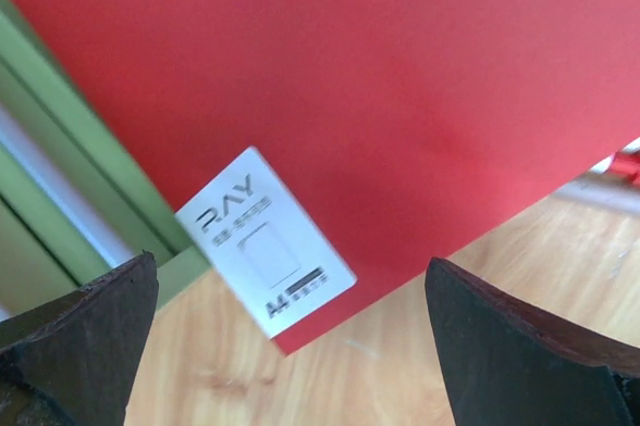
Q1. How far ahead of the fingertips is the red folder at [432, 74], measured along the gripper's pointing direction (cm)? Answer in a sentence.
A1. The gripper's remaining advance to be level with the red folder at [432, 74] is 7.9 centimetres.

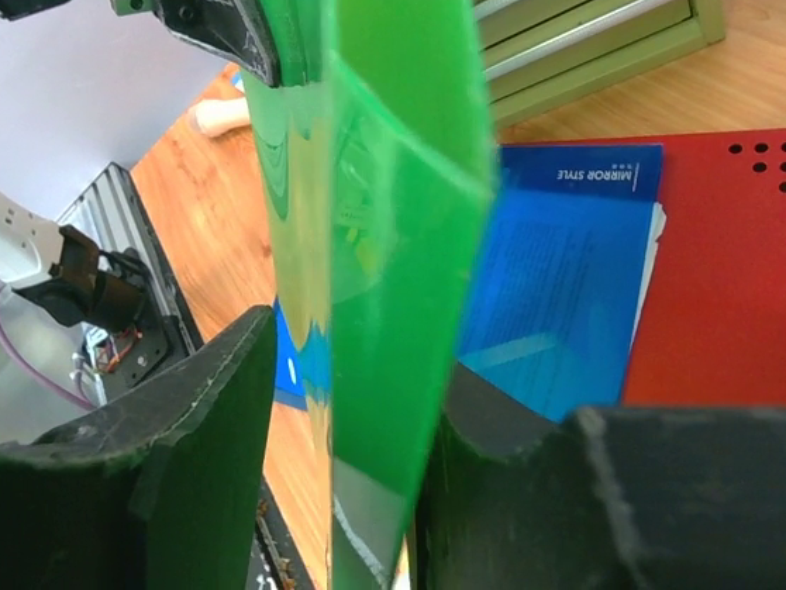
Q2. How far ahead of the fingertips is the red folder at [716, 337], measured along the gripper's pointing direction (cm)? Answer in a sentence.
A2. The gripper's remaining advance to be level with the red folder at [716, 337] is 11.5 centimetres.

